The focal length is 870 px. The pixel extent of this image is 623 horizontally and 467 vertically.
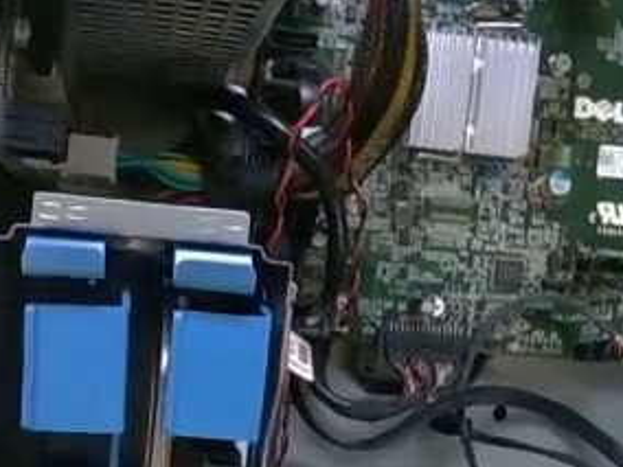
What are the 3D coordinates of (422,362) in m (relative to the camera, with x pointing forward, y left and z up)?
(0.329, -0.040, -0.048)

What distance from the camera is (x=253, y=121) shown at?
0.25 meters

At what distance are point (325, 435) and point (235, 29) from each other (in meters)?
0.17

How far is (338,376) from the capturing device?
33.1 centimetres

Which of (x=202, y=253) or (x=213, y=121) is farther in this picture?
(x=213, y=121)

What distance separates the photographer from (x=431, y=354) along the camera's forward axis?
0.33 metres

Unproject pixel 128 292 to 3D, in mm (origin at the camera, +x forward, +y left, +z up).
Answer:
(180, 38, -12)

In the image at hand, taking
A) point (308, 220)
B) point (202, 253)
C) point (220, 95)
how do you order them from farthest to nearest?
point (308, 220)
point (220, 95)
point (202, 253)

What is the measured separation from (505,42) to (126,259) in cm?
20.0

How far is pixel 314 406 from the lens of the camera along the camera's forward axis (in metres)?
0.33

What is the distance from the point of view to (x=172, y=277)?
0.572ft

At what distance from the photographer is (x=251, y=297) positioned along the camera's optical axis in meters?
0.18

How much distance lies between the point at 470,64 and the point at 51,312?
207mm

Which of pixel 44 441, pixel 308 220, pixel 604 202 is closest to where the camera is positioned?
pixel 308 220

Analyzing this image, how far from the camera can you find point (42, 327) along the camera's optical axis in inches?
6.67

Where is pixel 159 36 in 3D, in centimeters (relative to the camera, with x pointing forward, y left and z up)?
(24.2, 4.2, 5.3)

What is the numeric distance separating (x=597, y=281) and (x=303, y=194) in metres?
0.14

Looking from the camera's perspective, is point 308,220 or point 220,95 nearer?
point 220,95

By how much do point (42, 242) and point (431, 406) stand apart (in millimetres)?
198

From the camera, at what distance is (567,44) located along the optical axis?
348 mm

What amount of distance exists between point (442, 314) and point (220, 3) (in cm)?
16.5

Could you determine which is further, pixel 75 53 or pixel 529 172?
pixel 529 172

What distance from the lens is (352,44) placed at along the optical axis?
328 millimetres
